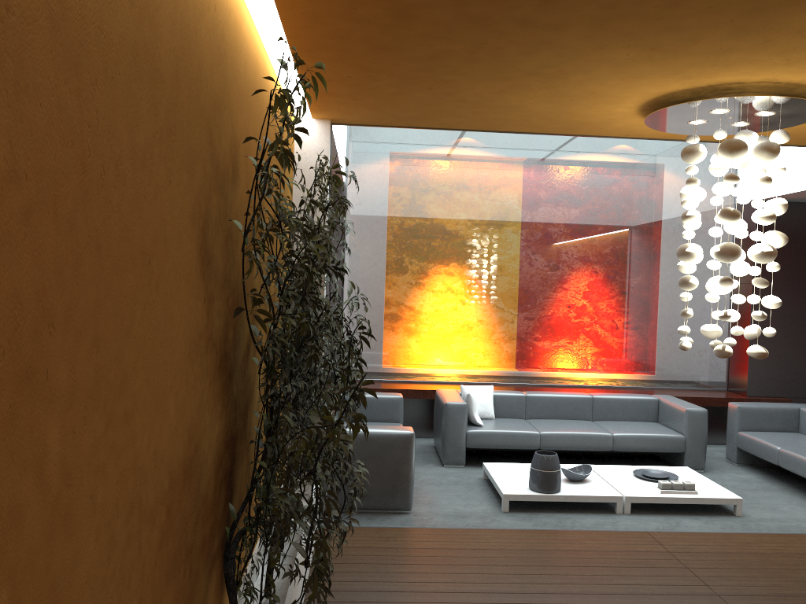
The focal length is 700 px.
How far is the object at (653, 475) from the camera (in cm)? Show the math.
Endpoints: (633, 473), (678, 477)
Actual size ≈ 41.1 cm
Size in pixels = √((678 − 633)² + (477 − 473)²) = 45 px
Depth = focal length × actual size ÷ size in pixels = 700 × 41.1 ÷ 45 = 639.3 cm
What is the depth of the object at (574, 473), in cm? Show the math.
Endpoints: (563, 473), (591, 469)
Actual size ≈ 25.2 cm
Size in pixels = √((591 − 563)² + (473 − 469)²) = 28 px
Depth = focal length × actual size ÷ size in pixels = 700 × 25.2 ÷ 28 = 630.0 cm
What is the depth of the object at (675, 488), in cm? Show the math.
Endpoints: (657, 487), (695, 487)
Actual size ≈ 31.9 cm
Size in pixels = 695 − 657 = 38 px
Depth = focal length × actual size ÷ size in pixels = 700 × 31.9 ÷ 38 = 587.6 cm
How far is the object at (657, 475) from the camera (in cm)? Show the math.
Endpoints: (641, 472), (669, 476)
Actual size ≈ 25.4 cm
Size in pixels = √((669 − 641)² + (476 − 472)²) = 28 px
Depth = focal length × actual size ÷ size in pixels = 700 × 25.4 ÷ 28 = 635.0 cm
